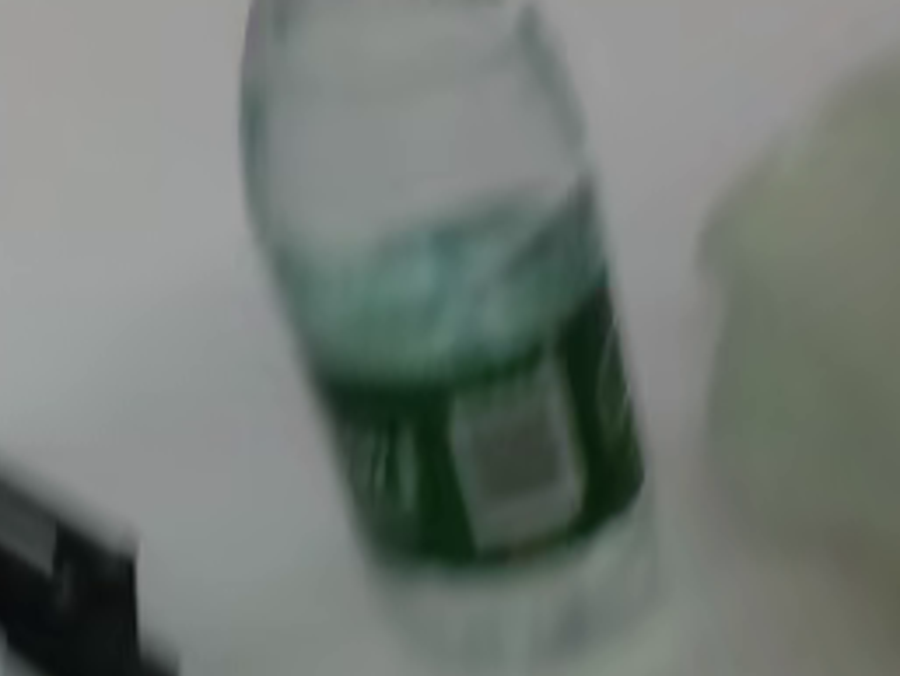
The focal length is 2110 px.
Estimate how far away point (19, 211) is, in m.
0.596
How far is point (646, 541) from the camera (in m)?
0.412
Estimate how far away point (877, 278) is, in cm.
42.7
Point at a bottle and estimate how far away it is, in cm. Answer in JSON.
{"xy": [421, 194], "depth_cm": 34.4}
